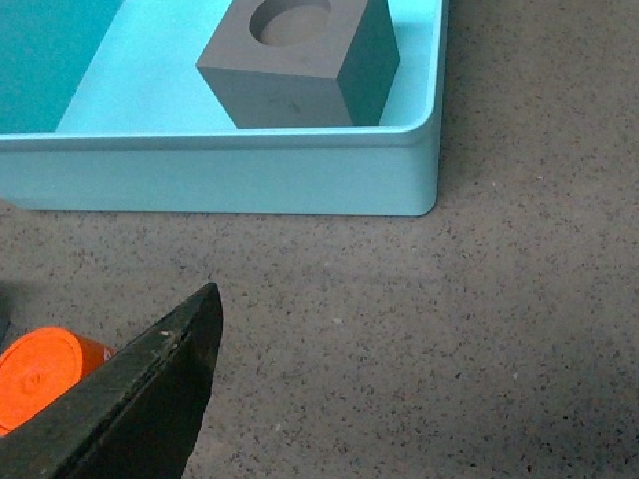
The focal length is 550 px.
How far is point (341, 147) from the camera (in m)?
0.26
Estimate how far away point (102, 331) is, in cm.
32.6
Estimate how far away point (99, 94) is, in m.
0.43
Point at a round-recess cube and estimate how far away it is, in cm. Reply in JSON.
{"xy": [301, 45], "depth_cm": 30.7}
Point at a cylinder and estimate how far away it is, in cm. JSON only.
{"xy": [40, 382], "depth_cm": 22.9}
